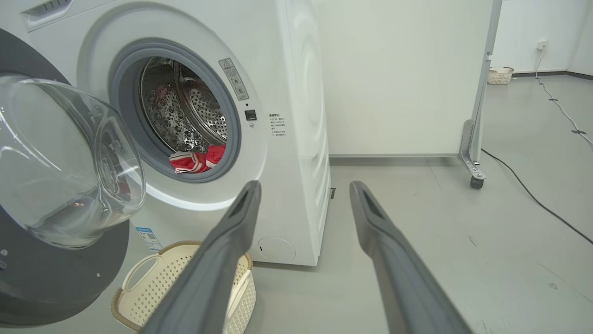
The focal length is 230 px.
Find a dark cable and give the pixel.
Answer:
(532, 196)

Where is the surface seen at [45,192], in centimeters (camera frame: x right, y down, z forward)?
(-31.1, 1.0, 26.4)

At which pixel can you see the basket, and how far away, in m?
[159, 280], 0.584 m

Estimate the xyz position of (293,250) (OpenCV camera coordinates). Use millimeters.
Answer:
(-10, 177, 610)

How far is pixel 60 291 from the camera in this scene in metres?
0.276

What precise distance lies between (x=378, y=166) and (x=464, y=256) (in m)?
0.570

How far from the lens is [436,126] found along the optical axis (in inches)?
34.95

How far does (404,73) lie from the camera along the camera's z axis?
2.636 ft

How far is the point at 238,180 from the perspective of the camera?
1.775 feet

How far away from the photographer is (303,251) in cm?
60.6

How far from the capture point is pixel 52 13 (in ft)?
1.271

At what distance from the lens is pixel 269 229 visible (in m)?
0.585

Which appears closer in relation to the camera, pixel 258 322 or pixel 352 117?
pixel 258 322

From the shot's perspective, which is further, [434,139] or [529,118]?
[529,118]

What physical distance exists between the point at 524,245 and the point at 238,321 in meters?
0.789

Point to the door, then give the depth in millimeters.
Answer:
[46,278], 264 millimeters

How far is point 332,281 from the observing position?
605 mm

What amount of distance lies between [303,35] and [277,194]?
13.57 inches

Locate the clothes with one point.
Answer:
[197,160]

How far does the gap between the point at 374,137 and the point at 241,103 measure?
2.281ft

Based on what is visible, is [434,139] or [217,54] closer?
[217,54]
